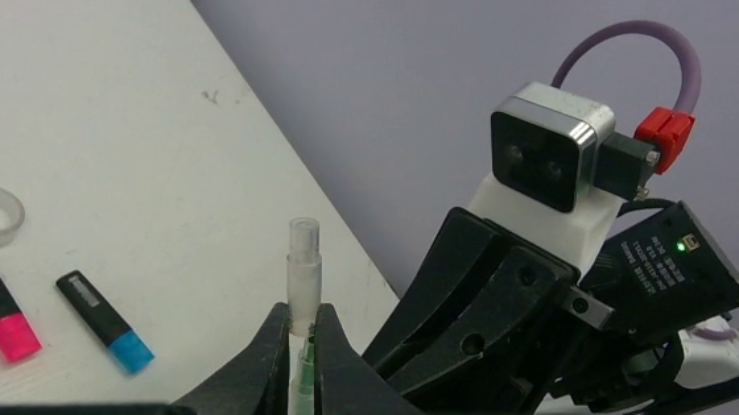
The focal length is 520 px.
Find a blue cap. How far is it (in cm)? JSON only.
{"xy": [128, 349], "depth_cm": 44.1}
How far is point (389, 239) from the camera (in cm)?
79.0
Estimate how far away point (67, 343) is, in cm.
42.7
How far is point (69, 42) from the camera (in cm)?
60.6
